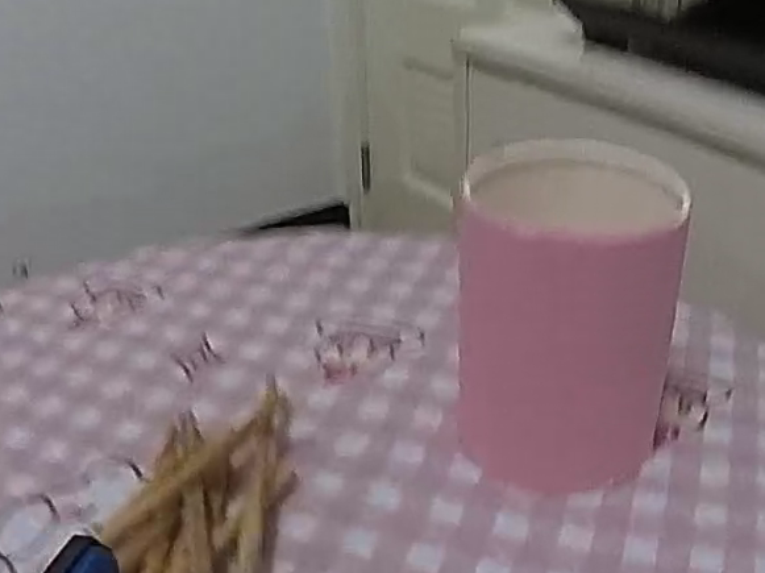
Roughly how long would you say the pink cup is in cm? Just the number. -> 13.5
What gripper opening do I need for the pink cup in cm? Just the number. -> 7.6
